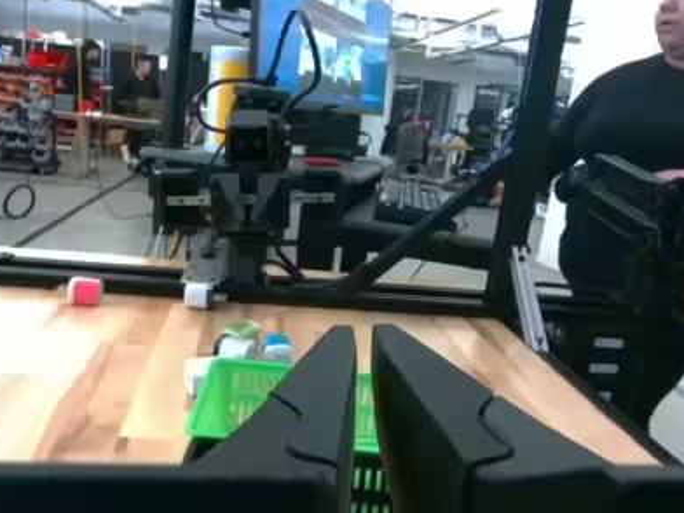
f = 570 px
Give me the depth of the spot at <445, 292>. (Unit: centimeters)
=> Roughly 85.3 cm.
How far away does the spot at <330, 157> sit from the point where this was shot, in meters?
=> Roughly 1.353 m.
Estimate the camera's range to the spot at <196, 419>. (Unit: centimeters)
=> Roughly 36.9 cm.
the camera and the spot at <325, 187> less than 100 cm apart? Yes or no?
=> Yes.
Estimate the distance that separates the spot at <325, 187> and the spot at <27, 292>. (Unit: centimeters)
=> Roughly 40.0 cm.
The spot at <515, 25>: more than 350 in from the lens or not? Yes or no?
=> No.
